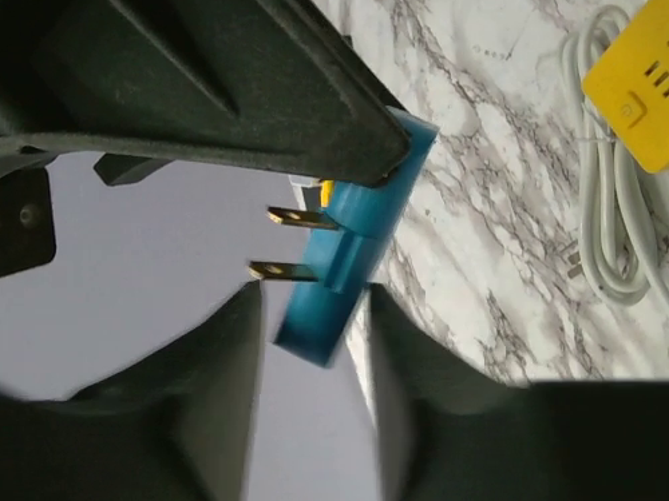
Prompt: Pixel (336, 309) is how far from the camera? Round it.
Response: Roughly 5 inches.

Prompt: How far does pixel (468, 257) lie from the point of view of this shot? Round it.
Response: 19 inches.

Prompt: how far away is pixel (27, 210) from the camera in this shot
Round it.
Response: It's roughly 8 inches from the lens.

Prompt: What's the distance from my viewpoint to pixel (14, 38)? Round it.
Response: Pixel (14, 38) sits about 4 inches away.

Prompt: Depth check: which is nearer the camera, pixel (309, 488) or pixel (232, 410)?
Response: Pixel (232, 410) is closer to the camera.

